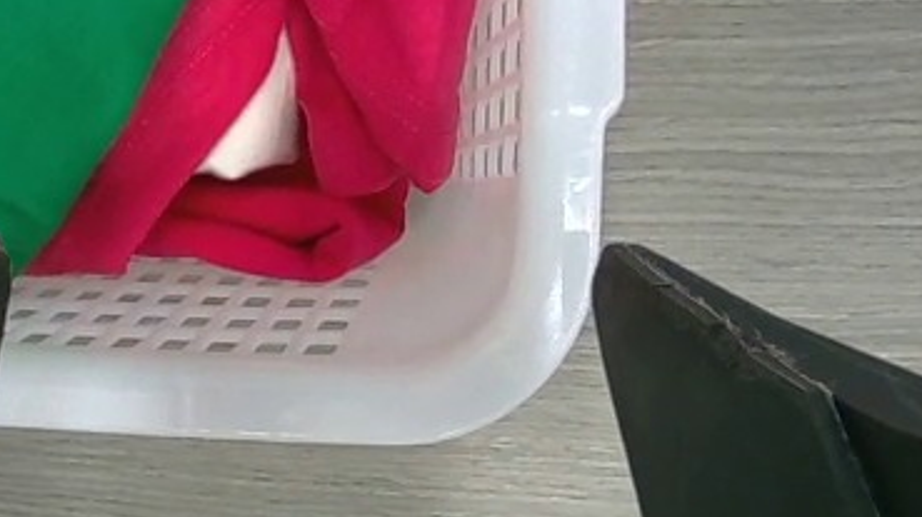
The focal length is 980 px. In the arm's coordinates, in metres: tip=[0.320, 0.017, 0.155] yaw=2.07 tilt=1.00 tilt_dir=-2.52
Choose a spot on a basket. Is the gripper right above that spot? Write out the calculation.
Basket: at (433, 343)
Spot straight below the gripper: (386, 258)
Gap right in the picture ≈ 0.015 m
Gap up in the picture ≈ -0.016 m
Picture right, in the arm's axes = (cos(yaw), sin(yaw)) = (cos(2.07), sin(2.07)) = (-0.479, 0.878)
Picture up, in the arm's axes = (-sin(yaw), cos(yaw)) = (-0.878, -0.479)
Move = gap right × picture right + gap up × picture up = 0.015 × (-0.479, 0.878) + (-0.016) × (-0.878, -0.479) = (0.007, 0.021) m
Target = tip + move = (0.320, 0.017) + (0.007, 0.021) = (0.327, 0.038) m
Length of the move = √(0.007² + 0.021²) = 0.022 m
Lined up (within 0.02 m)? 0.022 ≥ 0.02, so no
